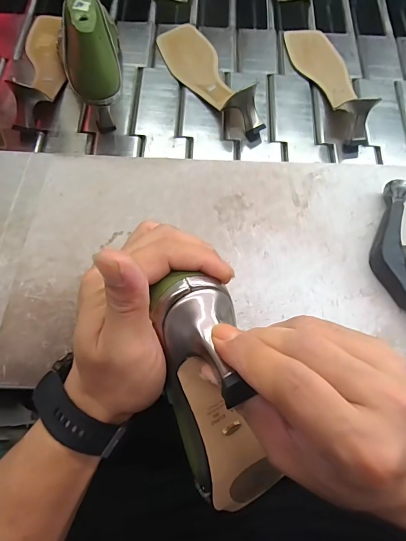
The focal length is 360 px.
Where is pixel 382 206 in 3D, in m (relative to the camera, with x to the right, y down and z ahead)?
(0.194, -0.069, 0.386)

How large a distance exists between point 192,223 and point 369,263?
0.606ft

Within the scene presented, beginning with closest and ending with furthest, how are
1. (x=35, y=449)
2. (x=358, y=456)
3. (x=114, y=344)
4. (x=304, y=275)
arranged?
(x=358, y=456) → (x=114, y=344) → (x=35, y=449) → (x=304, y=275)

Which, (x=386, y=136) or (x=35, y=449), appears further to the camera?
(x=386, y=136)

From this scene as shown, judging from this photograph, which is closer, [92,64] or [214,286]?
[214,286]

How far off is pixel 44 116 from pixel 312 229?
1.259ft

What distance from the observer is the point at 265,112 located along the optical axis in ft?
1.66

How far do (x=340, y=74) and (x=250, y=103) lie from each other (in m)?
0.17

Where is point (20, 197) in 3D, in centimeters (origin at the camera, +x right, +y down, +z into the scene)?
(-19.0, -7.7, 37.2)

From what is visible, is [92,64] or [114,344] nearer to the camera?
[114,344]

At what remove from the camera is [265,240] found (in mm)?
370

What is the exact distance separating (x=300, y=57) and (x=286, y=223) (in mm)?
325

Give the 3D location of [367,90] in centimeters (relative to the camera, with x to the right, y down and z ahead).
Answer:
(24.2, -26.5, 52.5)

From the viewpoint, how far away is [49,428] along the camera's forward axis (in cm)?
21.7

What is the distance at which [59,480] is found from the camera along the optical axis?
0.22m

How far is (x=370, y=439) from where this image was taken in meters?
0.15

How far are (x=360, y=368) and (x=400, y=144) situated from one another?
442 mm

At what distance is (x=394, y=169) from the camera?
1.330 ft

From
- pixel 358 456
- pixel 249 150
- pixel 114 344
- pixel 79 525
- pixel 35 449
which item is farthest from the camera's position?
pixel 249 150

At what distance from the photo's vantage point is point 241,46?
555 mm

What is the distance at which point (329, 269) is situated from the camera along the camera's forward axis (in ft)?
1.18

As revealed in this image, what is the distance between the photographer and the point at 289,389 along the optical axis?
0.503ft

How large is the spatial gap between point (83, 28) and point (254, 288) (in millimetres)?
315
